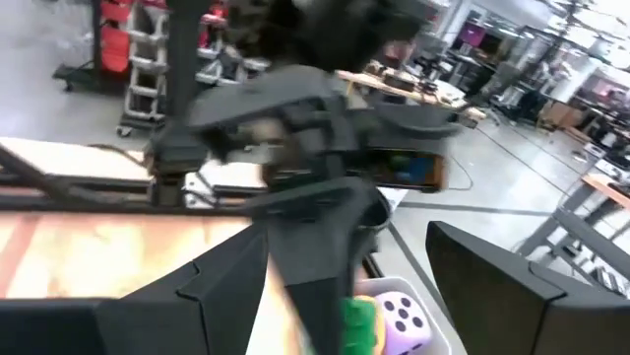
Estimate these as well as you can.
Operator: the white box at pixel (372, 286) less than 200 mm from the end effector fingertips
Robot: No
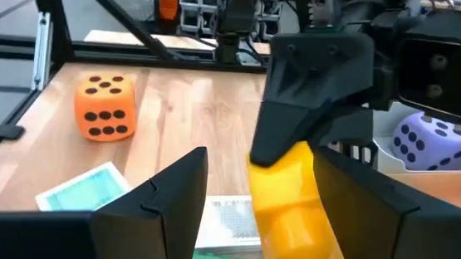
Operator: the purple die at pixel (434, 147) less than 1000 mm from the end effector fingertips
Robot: Yes
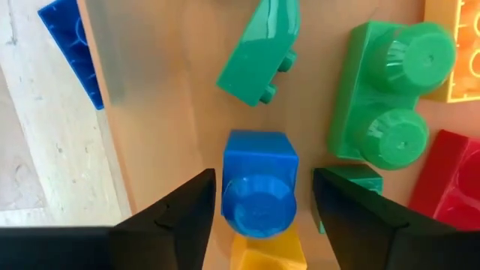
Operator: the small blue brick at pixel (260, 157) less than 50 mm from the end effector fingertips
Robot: Yes
